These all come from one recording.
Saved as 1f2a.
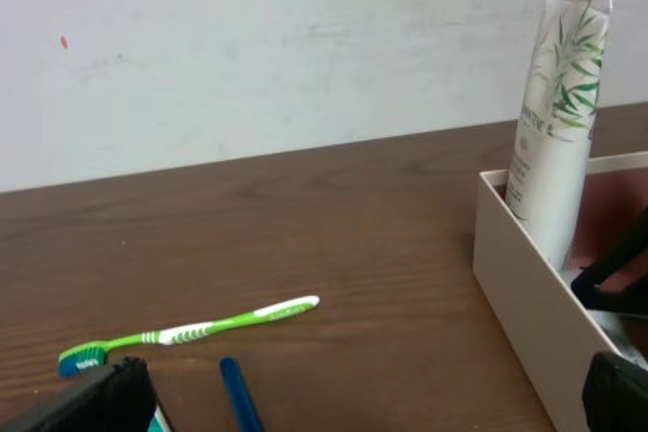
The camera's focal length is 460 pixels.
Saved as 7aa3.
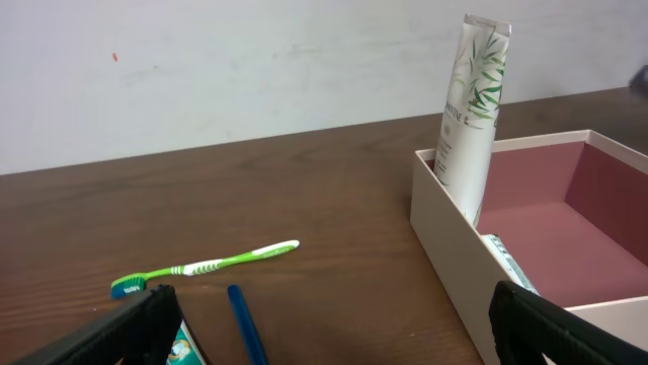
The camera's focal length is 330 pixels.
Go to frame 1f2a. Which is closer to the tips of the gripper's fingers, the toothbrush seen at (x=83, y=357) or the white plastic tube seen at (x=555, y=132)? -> the white plastic tube
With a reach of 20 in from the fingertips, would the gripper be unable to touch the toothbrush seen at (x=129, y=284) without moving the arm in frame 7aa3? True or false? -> false
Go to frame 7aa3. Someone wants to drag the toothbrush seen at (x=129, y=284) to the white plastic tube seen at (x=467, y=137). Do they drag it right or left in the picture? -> right
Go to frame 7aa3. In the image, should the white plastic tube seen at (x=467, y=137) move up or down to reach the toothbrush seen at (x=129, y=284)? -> down
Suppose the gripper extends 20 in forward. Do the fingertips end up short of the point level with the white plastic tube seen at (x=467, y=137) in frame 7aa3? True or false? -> false
